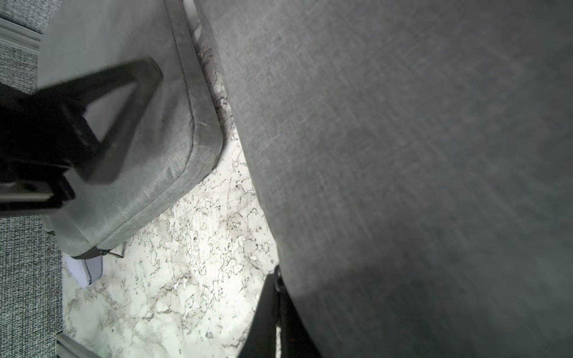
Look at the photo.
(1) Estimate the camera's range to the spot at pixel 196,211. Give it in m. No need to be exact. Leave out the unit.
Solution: 0.19
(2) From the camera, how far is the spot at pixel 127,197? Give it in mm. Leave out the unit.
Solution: 192
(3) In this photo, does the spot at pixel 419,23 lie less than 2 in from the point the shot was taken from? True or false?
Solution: false
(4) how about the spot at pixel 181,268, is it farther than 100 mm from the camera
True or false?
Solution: true
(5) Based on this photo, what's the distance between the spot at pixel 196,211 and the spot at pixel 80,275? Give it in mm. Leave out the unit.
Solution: 302
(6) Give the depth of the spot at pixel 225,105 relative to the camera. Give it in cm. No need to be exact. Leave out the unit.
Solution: 18
